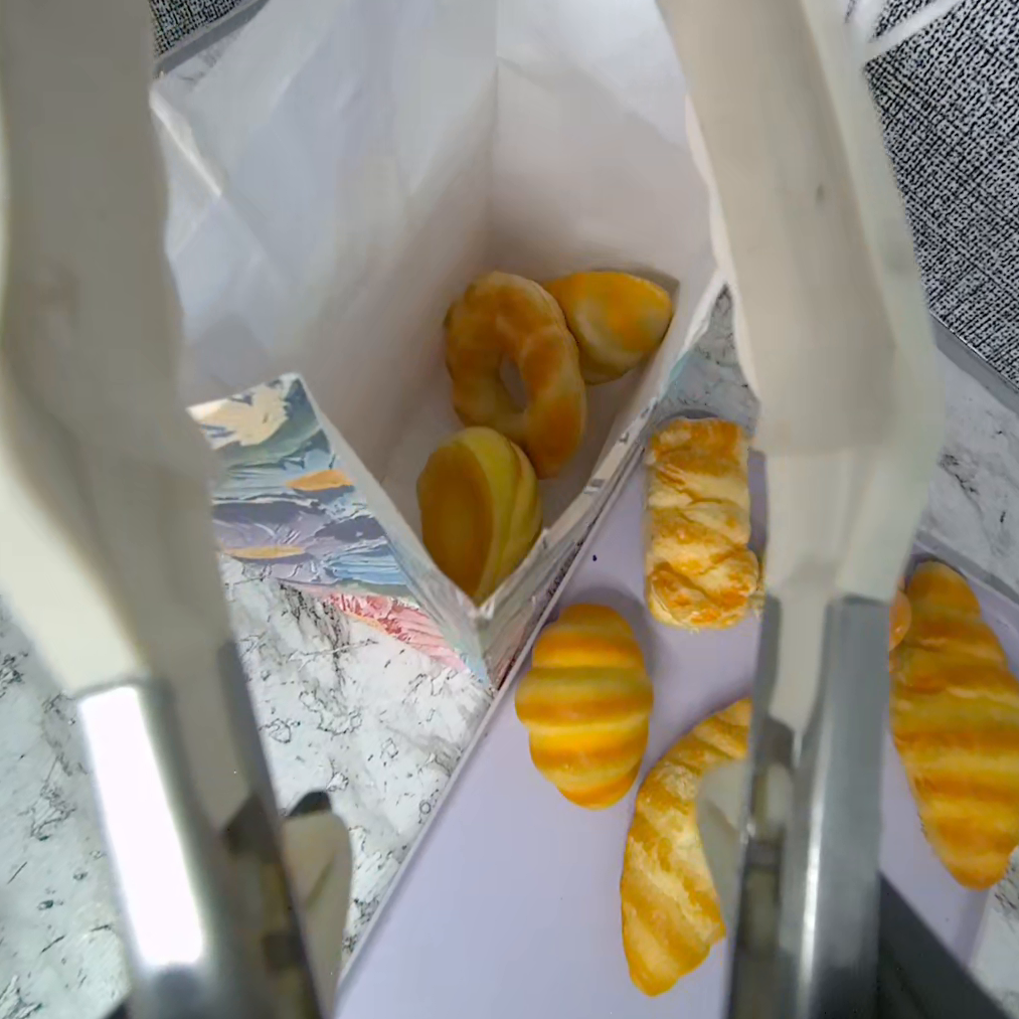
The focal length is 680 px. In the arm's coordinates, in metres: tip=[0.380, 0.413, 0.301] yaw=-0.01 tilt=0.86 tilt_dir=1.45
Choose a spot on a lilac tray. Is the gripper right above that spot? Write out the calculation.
Lilac tray: pixel (487, 983)
Spot straight below the gripper: (486, 765)
Gap right in the picture ≈ 0.005 m
Gap up in the picture ≈ -0.089 m
Picture right, in the arm's axes = (cos(yaw), sin(yaw)) = (cos(-0.01), sin(-0.01)) = (1.000, -0.010)
Picture up, in the arm's axes = (-sin(yaw), cos(yaw)) = (0.010, 1.000)
Move = gap right · picture right + gap up · picture up = 0.005 · (1.000, -0.010) + (-0.089) · (0.010, 1.000) = (0.004, -0.089) m
New position = tip + move = (0.380, 0.413) + (0.004, -0.089) = (0.384, 0.324) m
Length of the move = √(0.004² + (-0.089)²) = 0.089 m
Lined up (within 0.02 m)? 0.089 ≥ 0.02, so no
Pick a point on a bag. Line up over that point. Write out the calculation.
Bag: pixel (434, 124)
Spot straight below the gripper: (486, 765)
Gap right in the picture ≈ -0.034 m
Gap up in the picture ≈ 0.210 m
Picture right, in the arm's axes = (cos(yaw), sin(yaw)) = (cos(-0.01), sin(-0.01)) = (1.000, -0.010)
Picture up, in the arm's axes = (-sin(yaw), cos(yaw)) = (0.010, 1.000)
Move = gap right · picture right + gap up · picture up = -0.034 · (1.000, -0.010) + 0.210 · (0.010, 1.000) = (-0.032, 0.210) m
New position = tip + move = (0.380, 0.413) + (-0.032, 0.210) = (0.348, 0.623) m
Length of the move = √((-0.032)² + 0.210²) = 0.212 m
Lined up to begin with (within 0.02 m)? 0.212 ≥ 0.02, so no
